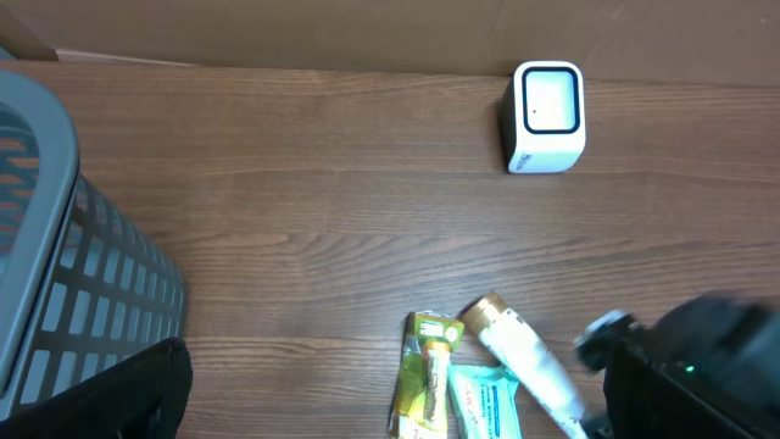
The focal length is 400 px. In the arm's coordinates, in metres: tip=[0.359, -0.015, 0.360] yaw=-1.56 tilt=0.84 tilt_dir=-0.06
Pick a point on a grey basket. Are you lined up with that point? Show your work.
Grey basket: at (93, 296)
Going straight down, the gripper lands at: (365, 375)
Offset right in the picture ≈ -0.184 m
Offset up in the picture ≈ 0.044 m
Picture right, in the arm's axes = (cos(yaw), sin(yaw)) = (cos(-1.56), sin(-1.56)) = (0.011, -1.000)
Picture up, in the arm's axes = (-sin(yaw), cos(yaw)) = (1.000, 0.011)
Move = offset right * picture right + offset up * picture up = -0.184 * (0.011, -1.000) + 0.044 * (1.000, 0.011) = (0.042, 0.184) m
Goal = tip + move = (0.359, -0.015) + (0.042, 0.184) = (0.401, 0.169) m
Distance to move = sqrt(0.042^2 + 0.184^2) = 0.189 m
Lined up (within 0.02 m)? 0.189 >= 0.02, so no
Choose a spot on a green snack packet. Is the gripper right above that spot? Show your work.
Green snack packet: at (434, 331)
Going straight down, the gripper lands at: (365, 375)
Offset right in the picture ≈ 0.072 m
Offset up in the picture ≈ 0.045 m
Picture right, in the arm's axes = (cos(yaw), sin(yaw)) = (cos(-1.56), sin(-1.56)) = (0.011, -1.000)
Picture up, in the arm's axes = (-sin(yaw), cos(yaw)) = (1.000, 0.011)
Move = offset right * picture right + offset up * picture up = 0.072 * (0.011, -1.000) + 0.045 * (1.000, 0.011) = (0.046, -0.072) m
Goal = tip + move = (0.359, -0.015) + (0.046, -0.072) = (0.405, -0.087) m
Distance to move = sqrt(0.046^2 + (-0.072)^2) = 0.085 m
Lined up (within 0.02 m)? 0.085 >= 0.02, so no
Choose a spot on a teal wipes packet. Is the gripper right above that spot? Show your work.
Teal wipes packet: at (483, 385)
Going straight down, the gripper lands at: (365, 375)
Offset right in the picture ≈ 0.124 m
Offset up in the picture ≈ -0.010 m
Picture right, in the arm's axes = (cos(yaw), sin(yaw)) = (cos(-1.56), sin(-1.56)) = (0.011, -1.000)
Picture up, in the arm's axes = (-sin(yaw), cos(yaw)) = (1.000, 0.011)
Move = offset right * picture right + offset up * picture up = 0.124 * (0.011, -1.000) + (-0.010) * (1.000, 0.011) = (-0.009, -0.124) m
Goal = tip + move = (0.359, -0.015) + (-0.009, -0.124) = (0.350, -0.139) m
Distance to move = sqrt((-0.009)^2 + (-0.124)^2) = 0.124 m
Lined up (within 0.02 m)? 0.124 >= 0.02, so no
